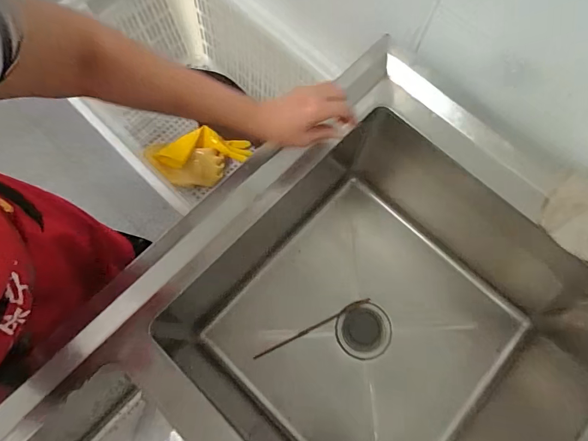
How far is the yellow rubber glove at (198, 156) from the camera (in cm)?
107.6
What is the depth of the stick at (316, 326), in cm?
78.3
